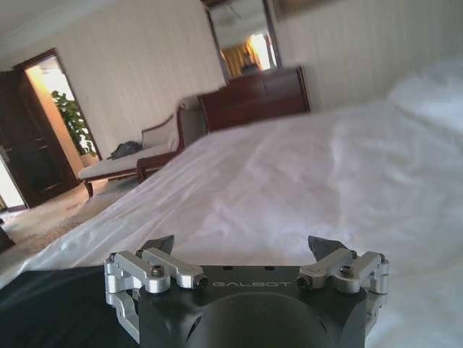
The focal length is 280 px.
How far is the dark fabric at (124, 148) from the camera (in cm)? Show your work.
Physical span ≈ 43.4 cm
Edge pixels: (111, 153), (140, 144)
Span in pixels = sqrt((140 - 111)^2 + (153 - 144)^2) = 30 px
Distance from the camera = focal length * physical span / span in pixels = 280 * 43.4 / 30 = 405.1 cm
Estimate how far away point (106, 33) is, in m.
3.752
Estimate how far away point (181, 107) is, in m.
3.012
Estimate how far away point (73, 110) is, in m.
4.818
